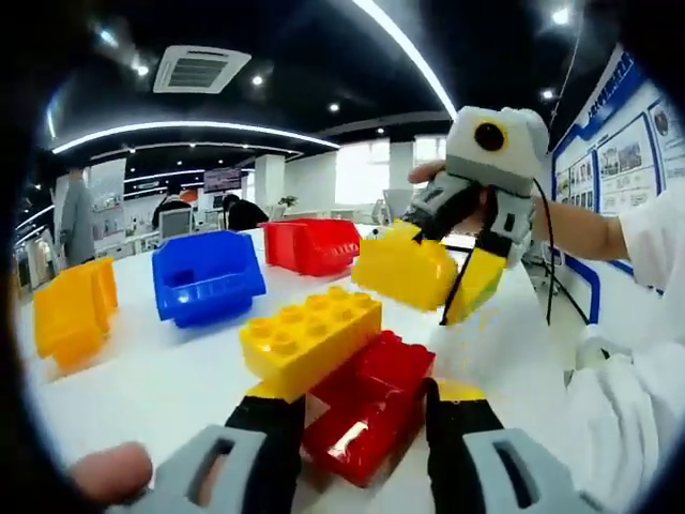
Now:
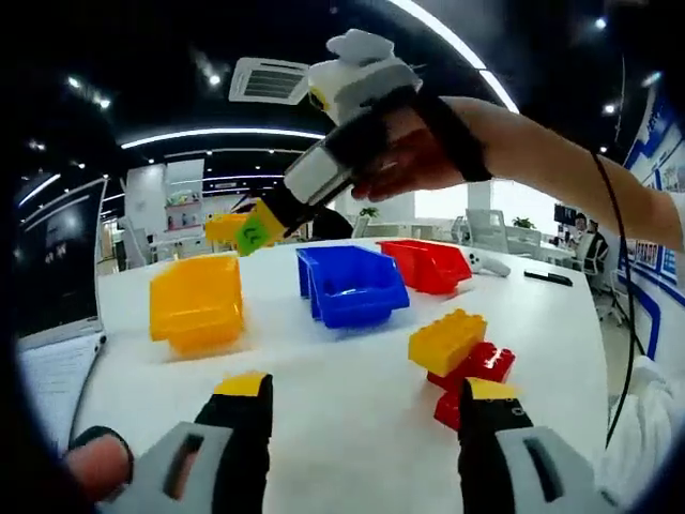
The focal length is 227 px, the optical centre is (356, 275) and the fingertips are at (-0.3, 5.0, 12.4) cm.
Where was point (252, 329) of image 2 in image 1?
[118, 335]
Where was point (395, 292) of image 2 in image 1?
[249, 277]
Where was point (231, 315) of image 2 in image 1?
[88, 322]
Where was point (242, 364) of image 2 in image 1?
[99, 375]
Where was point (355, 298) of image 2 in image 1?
[202, 288]
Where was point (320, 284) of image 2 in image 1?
[165, 277]
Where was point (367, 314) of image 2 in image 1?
[217, 306]
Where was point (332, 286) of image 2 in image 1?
[192, 277]
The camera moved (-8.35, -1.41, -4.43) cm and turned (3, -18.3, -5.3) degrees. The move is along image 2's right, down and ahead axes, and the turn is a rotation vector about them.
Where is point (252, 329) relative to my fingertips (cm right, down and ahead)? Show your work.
Match in image 1: (118, 335)
Lens distortion: too large to triangulate
Depth ~ 25.7 cm
Right of the camera ~ -13.1 cm
Down from the camera ~ 6.8 cm
From the fingertips = (right, down, depth) - fingertips = (-13.1, 6.8, 25.7) - (-0.3, 5.0, 12.4) = (-12.8, 1.8, 13.3) cm
Would the fingertips close on that exact spot? no
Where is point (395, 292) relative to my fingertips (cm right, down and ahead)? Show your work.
Match in image 1: (249, 277)
Lens distortion: too large to triangulate
Depth ~ 27.3 cm
Right of the camera = (x - centre x) * depth / focal length = (395 - 356) * 27.3 / 227 = 4.7 cm
Down from the camera = (y - centre y) * depth / focal length = (292 - 275) * 27.3 / 227 = 2.0 cm
From the fingertips = (right, down, depth) - fingertips = (4.7, 2.0, 27.3) - (-0.3, 5.0, 12.4) = (5.0, -3.0, 14.9) cm
Would the fingertips close on that exact spot? no
